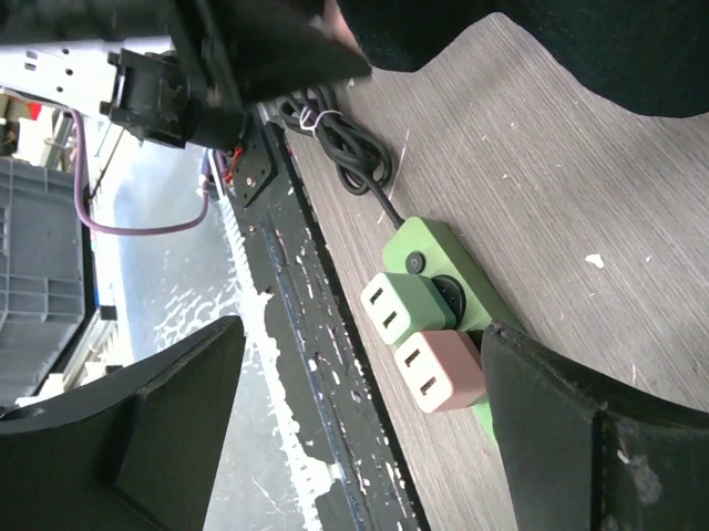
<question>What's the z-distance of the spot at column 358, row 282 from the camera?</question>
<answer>Depth: 40.9 centimeters.</answer>
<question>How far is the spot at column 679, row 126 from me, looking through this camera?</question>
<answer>About 24.2 centimeters from the camera.</answer>
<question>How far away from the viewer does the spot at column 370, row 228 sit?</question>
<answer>Depth: 40.5 centimeters.</answer>
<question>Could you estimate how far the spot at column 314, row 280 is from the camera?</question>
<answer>Looks like 45.4 centimeters.</answer>
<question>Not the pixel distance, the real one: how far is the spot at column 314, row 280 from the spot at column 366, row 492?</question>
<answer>About 19.0 centimeters, straight-line.</answer>
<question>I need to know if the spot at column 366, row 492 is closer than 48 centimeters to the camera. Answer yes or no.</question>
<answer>yes</answer>
